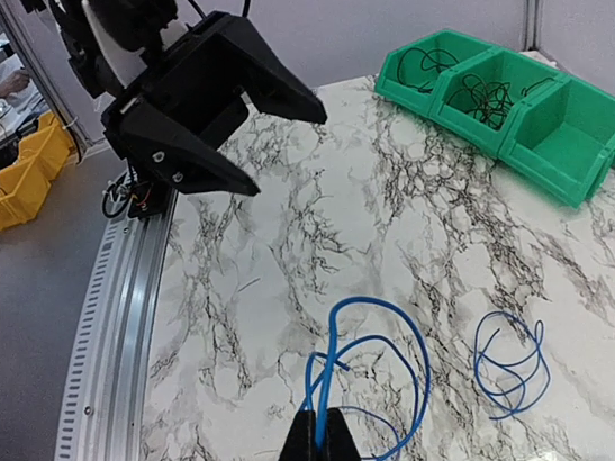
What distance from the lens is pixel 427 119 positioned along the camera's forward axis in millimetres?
551

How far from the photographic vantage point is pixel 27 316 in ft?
1.581

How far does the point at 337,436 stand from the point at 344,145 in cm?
50.6

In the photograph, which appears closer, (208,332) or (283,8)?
(208,332)

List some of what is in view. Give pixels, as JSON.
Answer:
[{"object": "long blue cable", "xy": [377, 337]}]

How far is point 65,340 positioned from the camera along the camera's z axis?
436 millimetres

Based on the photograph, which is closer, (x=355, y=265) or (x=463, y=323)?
(x=463, y=323)

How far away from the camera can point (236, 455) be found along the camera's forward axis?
30.4 cm

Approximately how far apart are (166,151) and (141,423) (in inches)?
11.87

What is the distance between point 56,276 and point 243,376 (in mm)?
378

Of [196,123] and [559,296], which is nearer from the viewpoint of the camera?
[196,123]

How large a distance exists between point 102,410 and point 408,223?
0.408 m

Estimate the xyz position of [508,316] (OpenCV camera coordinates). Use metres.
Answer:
(0.191, 0.082, 0.330)

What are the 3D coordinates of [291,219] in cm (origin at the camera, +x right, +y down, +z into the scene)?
(-1.9, -1.3, 48.0)

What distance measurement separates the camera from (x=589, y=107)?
420 millimetres

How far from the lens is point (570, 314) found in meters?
0.311

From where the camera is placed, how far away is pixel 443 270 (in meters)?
0.382

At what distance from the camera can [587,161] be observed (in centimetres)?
42.1
